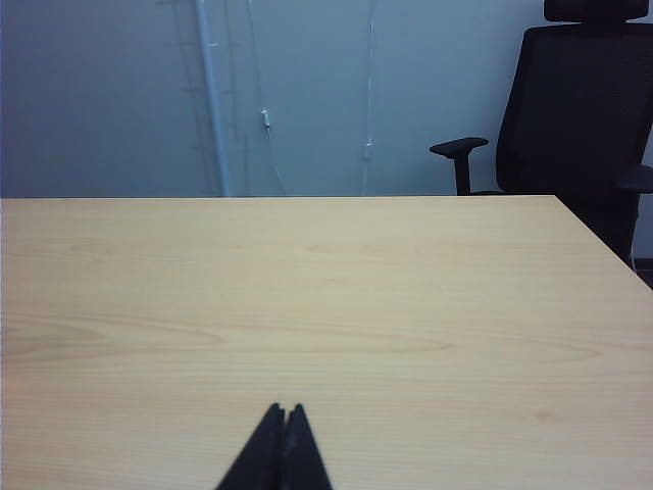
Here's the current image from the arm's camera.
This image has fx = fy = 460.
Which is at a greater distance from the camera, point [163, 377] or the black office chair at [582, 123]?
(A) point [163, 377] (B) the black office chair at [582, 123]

B

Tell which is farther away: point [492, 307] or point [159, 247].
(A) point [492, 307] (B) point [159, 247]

B

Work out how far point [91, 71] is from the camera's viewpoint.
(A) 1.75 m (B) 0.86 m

A

